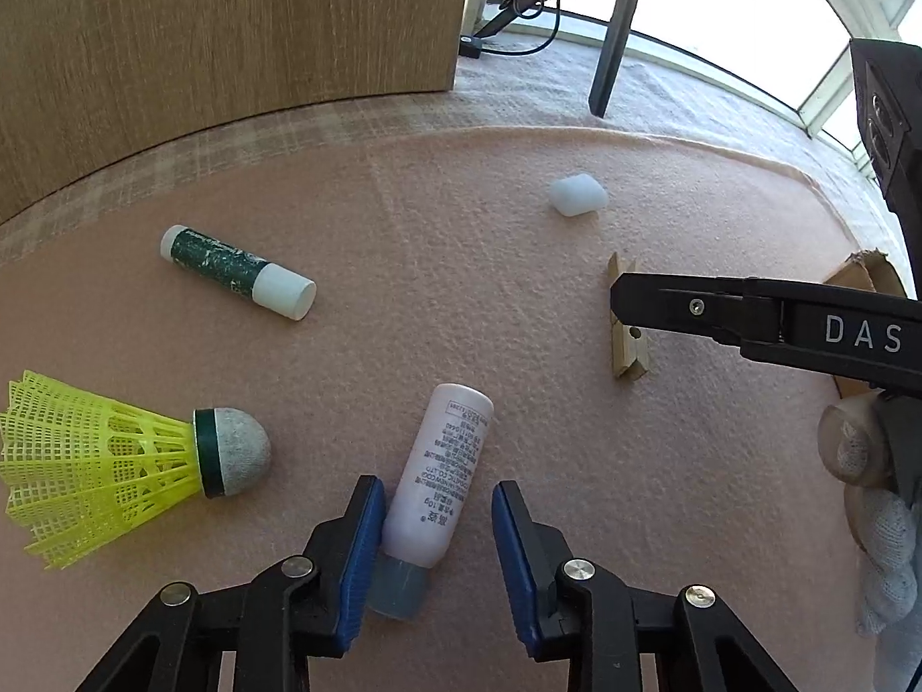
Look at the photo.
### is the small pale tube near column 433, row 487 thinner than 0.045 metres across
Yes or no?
yes

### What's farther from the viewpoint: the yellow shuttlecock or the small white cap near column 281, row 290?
It would be the small white cap.

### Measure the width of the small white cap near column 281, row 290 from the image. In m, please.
About 0.015 metres, judging by the image.

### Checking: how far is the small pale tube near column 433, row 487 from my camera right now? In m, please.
Depth: 0.113 metres.

